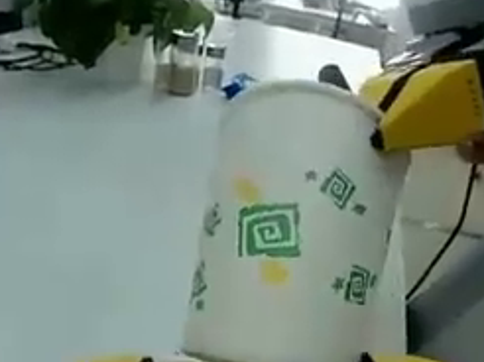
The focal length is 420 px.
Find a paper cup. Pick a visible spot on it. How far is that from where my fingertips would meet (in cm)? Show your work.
Where the fingertips would meet: at (244, 322), depth ≈ 12.4 cm
Paper cup: at (305, 193), depth ≈ 11.5 cm
Ahead = object depth − fingertip depth = 11.5 − 12.4 = -0.9 cm
Right of the fingertips ≈ 1.7 cm
Down from the fingertips ≈ -4.2 cm
Distance = √(ahead² + right² + down²) = √((-0.9)² + 1.7² + (-4.2)²) = 4.6 cm
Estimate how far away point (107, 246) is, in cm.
38.6
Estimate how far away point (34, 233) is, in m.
0.378
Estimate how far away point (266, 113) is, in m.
0.126
